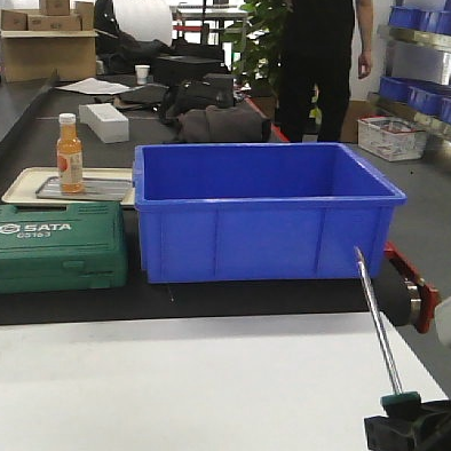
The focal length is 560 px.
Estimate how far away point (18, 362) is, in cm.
92.2
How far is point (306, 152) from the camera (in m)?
1.268
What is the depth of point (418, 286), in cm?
109.5
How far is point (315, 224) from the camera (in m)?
0.997
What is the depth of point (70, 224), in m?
1.128
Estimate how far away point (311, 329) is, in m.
1.003
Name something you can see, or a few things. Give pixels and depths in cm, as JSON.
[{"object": "right green-handled screwdriver", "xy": [394, 401], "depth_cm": 36.9}, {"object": "beige plastic tray", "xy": [23, 188], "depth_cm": 148.9}, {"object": "large cardboard box", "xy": [33, 44], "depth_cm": 270.6}, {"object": "grey metal tray", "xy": [112, 189], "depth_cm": 148.9}, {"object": "dark grey cloth bundle", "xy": [216, 123], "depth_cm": 170.6}, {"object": "red conveyor end bracket", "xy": [427, 293], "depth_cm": 106.2}]
